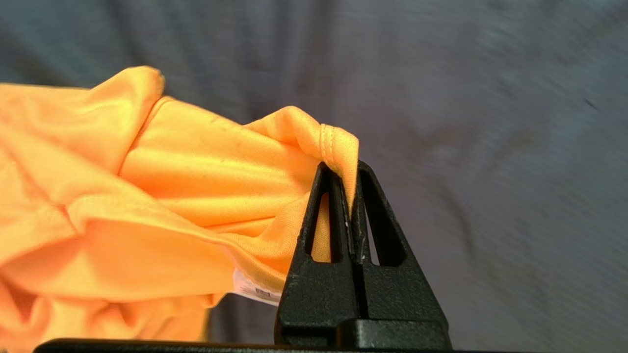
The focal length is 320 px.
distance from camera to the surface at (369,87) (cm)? About 24.2 cm from the camera.
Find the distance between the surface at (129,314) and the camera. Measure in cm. 19.6 cm from the camera.
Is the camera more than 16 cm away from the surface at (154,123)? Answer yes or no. Yes
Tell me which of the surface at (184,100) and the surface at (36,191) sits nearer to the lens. That's the surface at (36,191).
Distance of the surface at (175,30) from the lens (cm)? I'd estimate 22.3 cm.
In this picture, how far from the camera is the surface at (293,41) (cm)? The camera is 23.4 cm from the surface at (293,41).
